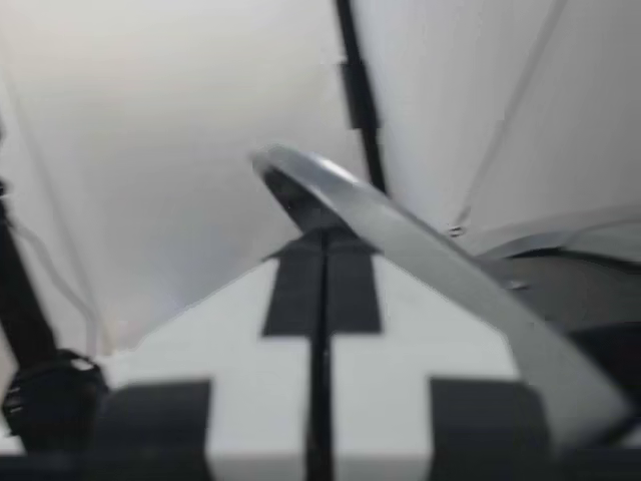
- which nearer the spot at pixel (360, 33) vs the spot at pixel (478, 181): The spot at pixel (478, 181)
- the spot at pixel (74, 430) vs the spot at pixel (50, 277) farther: The spot at pixel (50, 277)
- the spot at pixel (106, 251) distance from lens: 97 cm
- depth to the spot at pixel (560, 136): 47 cm
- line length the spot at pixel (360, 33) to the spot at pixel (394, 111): 11 cm
